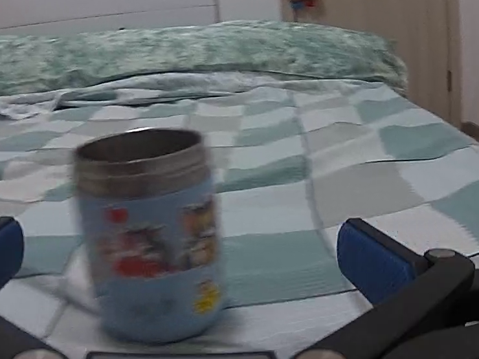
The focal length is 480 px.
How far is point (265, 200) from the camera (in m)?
0.446
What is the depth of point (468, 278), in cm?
7.7
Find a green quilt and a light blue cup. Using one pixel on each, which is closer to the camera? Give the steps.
Green quilt: at (129, 55), depth ~ 114.0 cm
Light blue cup: at (155, 237), depth ~ 23.5 cm
Depths: 23.5 < 114.0
Closer to the camera: light blue cup
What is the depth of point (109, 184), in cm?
23.7
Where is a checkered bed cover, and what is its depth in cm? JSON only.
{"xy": [408, 191], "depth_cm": 40.3}
